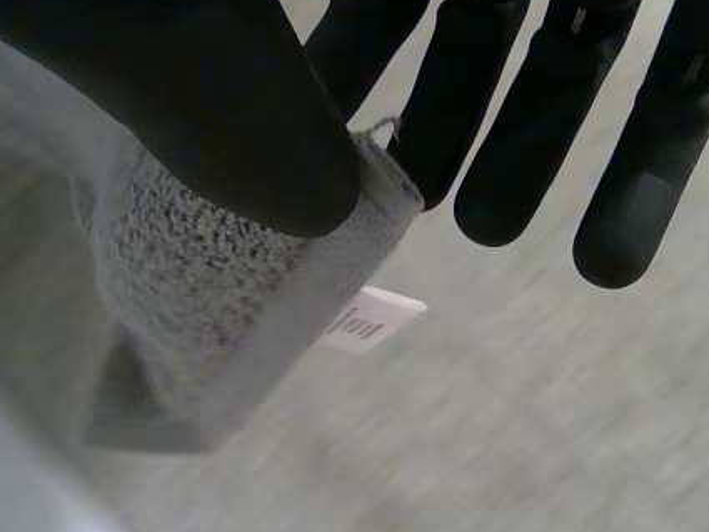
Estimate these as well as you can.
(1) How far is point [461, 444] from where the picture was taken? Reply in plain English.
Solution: I'd estimate 48.5 centimetres.
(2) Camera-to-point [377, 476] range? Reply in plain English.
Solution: 49.3 centimetres from the camera.
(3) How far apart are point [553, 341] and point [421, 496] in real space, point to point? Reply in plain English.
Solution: Around 15.1 centimetres, point to point.
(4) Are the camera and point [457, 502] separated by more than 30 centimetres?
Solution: yes
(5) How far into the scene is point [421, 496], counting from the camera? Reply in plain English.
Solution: That's 48.7 centimetres.
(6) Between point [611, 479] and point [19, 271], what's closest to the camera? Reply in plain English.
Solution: Looks like point [611, 479].
